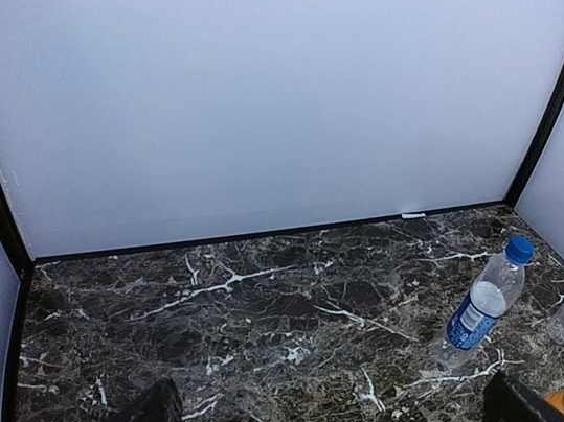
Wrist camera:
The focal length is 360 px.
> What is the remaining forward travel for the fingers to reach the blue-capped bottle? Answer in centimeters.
24.3
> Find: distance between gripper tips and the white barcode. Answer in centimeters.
36.9
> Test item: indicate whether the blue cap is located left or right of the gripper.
right
